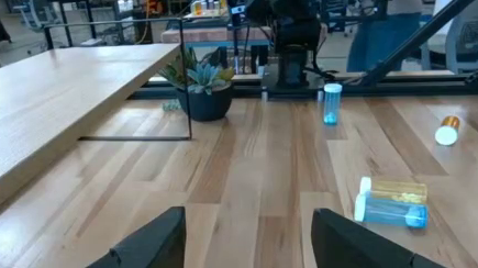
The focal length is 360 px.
Is the yellow bottle at (410, 192) left or right of the gripper, and by how much? [mm]
186 millimeters right
find the forward offset of the yellow bottle at (410, 192) from the fingertips along the approach axis
[mm]
244 millimeters
